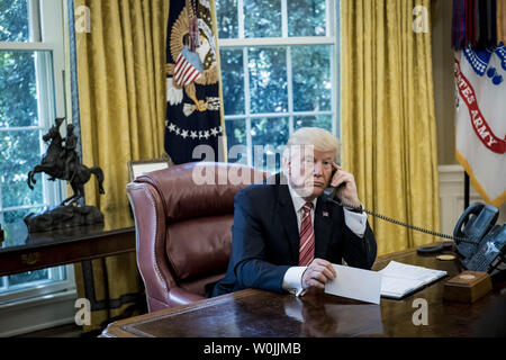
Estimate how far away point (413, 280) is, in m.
1.698
